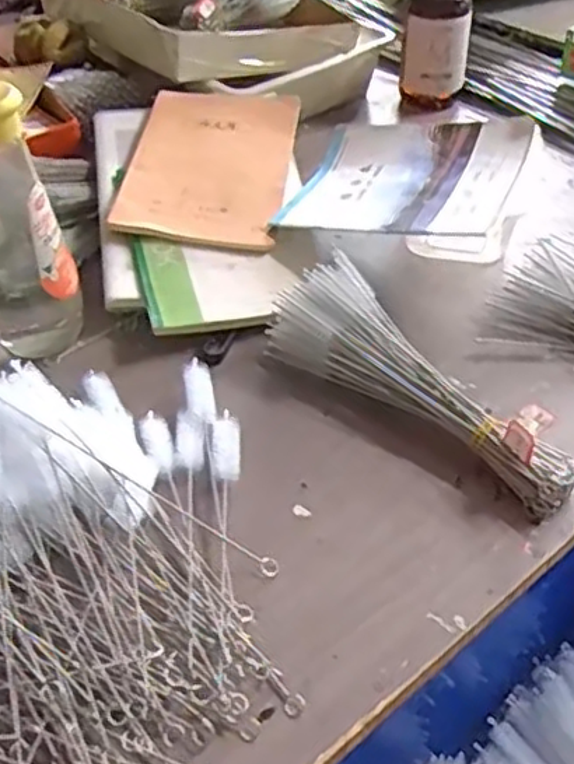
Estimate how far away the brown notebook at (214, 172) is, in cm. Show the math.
Endpoints: (125, 168), (290, 168)
True size ~ 15.2 cm
Apparent size = 290 - 125 = 165 px
Focal length ~ 810 px
Depth = focal length * true size / apparent size = 810 * 15.2 / 165 = 74.6 cm
